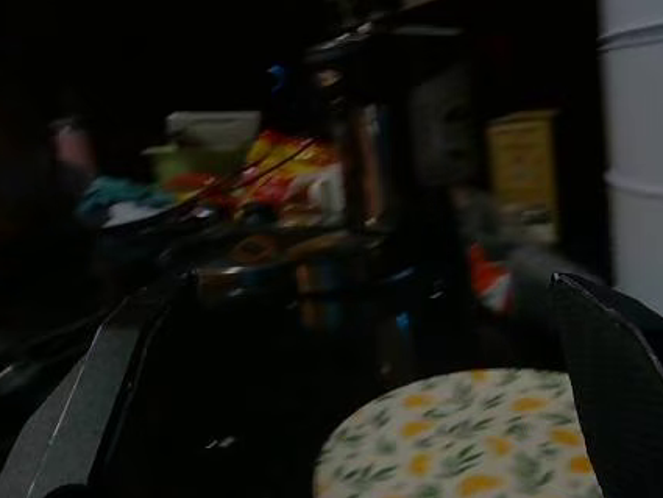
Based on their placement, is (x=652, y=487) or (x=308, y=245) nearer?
(x=652, y=487)

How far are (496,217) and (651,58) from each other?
29.4 centimetres

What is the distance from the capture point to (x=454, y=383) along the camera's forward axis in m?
0.412

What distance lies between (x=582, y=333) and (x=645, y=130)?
372 mm

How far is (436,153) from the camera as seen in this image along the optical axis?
0.694 metres

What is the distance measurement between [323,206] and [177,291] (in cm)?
89.1

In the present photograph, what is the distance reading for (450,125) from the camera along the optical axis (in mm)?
695

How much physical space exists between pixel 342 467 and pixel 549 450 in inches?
4.18

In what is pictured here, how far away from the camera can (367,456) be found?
35.0 centimetres

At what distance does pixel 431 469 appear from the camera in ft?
1.084

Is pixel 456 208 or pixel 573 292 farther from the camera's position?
pixel 456 208

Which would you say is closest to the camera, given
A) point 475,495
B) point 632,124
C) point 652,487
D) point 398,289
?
point 652,487

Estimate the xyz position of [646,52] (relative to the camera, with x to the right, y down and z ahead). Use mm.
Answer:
(203, -127, 403)

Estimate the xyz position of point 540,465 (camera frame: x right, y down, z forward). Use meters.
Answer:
(0.101, 0.105, 0.318)

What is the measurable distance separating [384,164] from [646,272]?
31.9cm

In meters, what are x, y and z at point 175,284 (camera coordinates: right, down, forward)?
(-0.023, 0.005, 0.095)

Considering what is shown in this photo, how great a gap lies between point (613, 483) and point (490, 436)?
0.896 feet

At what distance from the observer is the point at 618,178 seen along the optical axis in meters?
0.455

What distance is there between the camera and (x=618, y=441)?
88mm

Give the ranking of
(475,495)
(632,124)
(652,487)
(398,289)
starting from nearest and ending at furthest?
(652,487) < (475,495) < (632,124) < (398,289)

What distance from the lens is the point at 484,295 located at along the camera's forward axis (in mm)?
551

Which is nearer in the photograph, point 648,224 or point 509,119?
point 648,224

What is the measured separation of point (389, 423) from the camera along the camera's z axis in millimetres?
378
